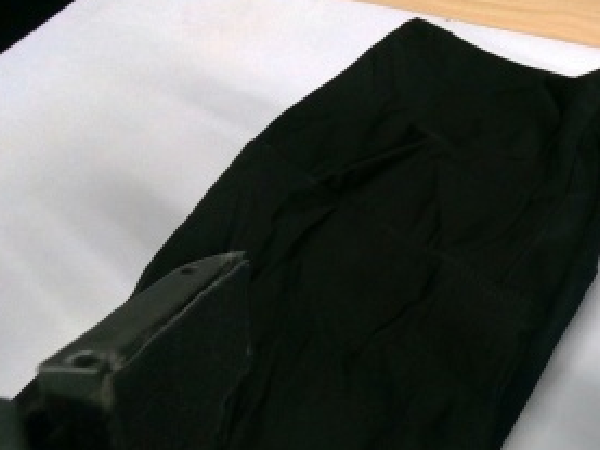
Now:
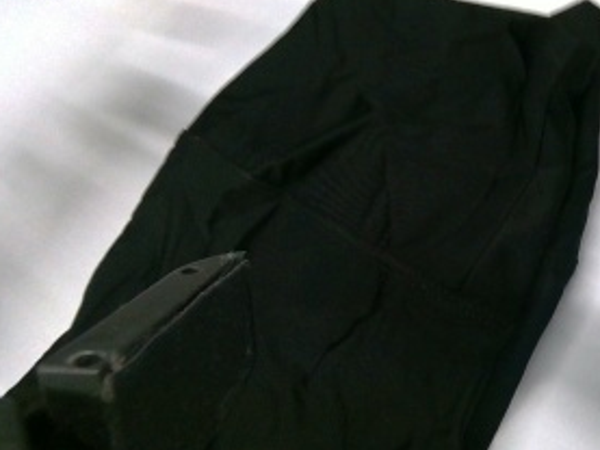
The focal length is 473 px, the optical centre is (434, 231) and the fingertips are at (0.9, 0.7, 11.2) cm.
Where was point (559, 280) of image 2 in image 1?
[583, 283]
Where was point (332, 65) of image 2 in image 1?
[387, 100]
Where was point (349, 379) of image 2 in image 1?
[396, 355]
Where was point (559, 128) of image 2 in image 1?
[587, 163]
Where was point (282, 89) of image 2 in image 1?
[344, 115]
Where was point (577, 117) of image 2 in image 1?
out of view
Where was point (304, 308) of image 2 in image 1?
[357, 294]
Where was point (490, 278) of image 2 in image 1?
[526, 276]
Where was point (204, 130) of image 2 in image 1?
[273, 141]
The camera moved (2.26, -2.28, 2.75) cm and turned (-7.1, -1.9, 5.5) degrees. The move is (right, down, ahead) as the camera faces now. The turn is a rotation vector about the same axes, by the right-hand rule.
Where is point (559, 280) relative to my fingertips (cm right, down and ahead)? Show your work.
Same point in image 1: (583, 283)
Lens distortion: small
Corrected for the turn = (583, 283) rotated by (7.1, 1.9, -5.5) degrees = (601, 209)
Shift in y = 209 − 280 = -71 px
Pixels from centre = 209 − 231 = -22 px
Depth = (focal length × move down − pixels from centre × move ahead) ÷ shift = (473 × (-2.28) − (-22) × 2.75) ÷ (-71) = (-1078.44 − (-60.5)) ÷ (-71) = -1017.94 ÷ (-71) = 14.3 cm
Right of the camera = (x − centre x) × depth ÷ focal length = (559 − 434) × 14.3 ÷ 473 = 3.8 cm
Down from the camera = (y − centre y) × depth ÷ focal length = (280 − 231) × 14.3 ÷ 473 = 1.5 cm
From the fingertips = (right, down, depth) − fingertips = (3.8, 1.5, 14.3) − (0.9, 0.7, 11.2) = (2.9, 0.8, 3.1) cm
If I closed now, would that point be between the fingertips? no
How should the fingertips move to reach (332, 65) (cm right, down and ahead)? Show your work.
Same point in image 1: (387, 100)
Lens distortion: small
Corrected for the turn = (387, 100) rotated by (7.1, 1.9, -5.5) degrees = (385, 40)
Shift in x = 385 − 332 = 53 px
Pixels from centre = 385 − 434 = -49 px
Depth = (focal length × move right − pixels from centre × move ahead) ÷ shift = (473 × 2.26 − (-49) × 2.75) ÷ 53 = (1068.98 − (-134.75)) ÷ 53 = 1203.73 ÷ 53 = 22.7 cm
Right of the camera = (x − centre x) × depth ÷ focal length = (332 − 434) × 22.7 ÷ 473 = -4.9 cm
Down from the camera = (y − centre y) × depth ÷ focal length = (65 − 231) × 22.7 ÷ 473 = -8.0 cm
From the fingertips = (right, down, depth) − fingertips = (-4.9, -8.0, 22.7) − (0.9, 0.7, 11.2) = (-5.8, -8.7, 11.5) cm
If I closed now, would that point be between the fingertips? no
